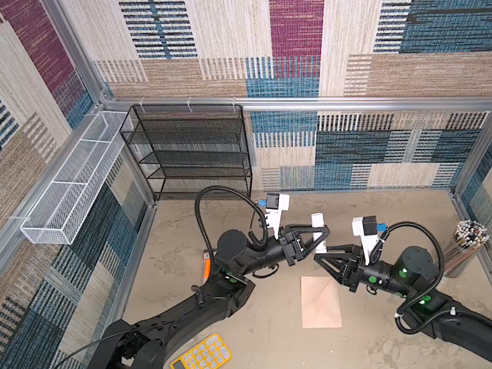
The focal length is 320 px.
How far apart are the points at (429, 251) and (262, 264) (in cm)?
65.7
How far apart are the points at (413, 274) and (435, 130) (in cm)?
69.0
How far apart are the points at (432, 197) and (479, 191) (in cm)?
15.6
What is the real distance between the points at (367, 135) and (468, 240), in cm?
46.5
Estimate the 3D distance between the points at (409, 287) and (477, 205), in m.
0.732
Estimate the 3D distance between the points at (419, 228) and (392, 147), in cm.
58.3
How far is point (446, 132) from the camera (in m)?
1.078
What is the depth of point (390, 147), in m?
1.124
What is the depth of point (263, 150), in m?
1.125
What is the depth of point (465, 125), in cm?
105.1
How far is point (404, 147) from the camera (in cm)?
112.4
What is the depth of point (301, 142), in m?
1.098
